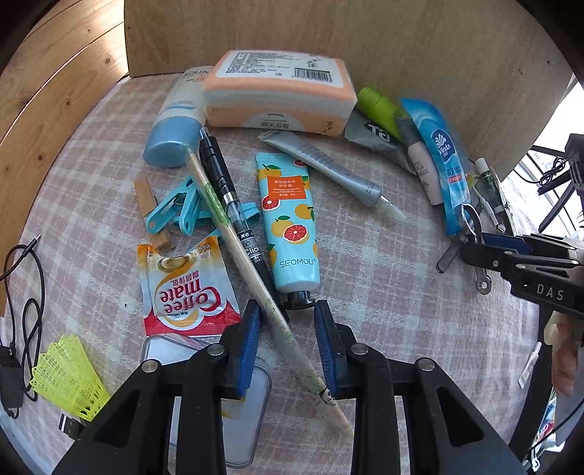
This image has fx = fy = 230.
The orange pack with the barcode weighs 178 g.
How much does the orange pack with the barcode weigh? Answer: 178 g
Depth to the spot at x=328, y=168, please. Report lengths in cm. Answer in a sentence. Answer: The spot at x=328, y=168 has a depth from the camera of 15 cm.
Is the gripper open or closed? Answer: Open
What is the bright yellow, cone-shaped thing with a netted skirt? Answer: A shuttlecock
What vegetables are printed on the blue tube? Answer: The blue tube has citrus fruit printed on it, not vegetables.
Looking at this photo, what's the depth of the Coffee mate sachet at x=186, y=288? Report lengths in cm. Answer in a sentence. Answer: The distance from the camera to the Coffee mate sachet at x=186, y=288 is 11 cm.
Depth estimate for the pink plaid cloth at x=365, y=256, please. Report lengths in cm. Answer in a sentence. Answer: The camera depth at the pink plaid cloth at x=365, y=256 is 14 cm.
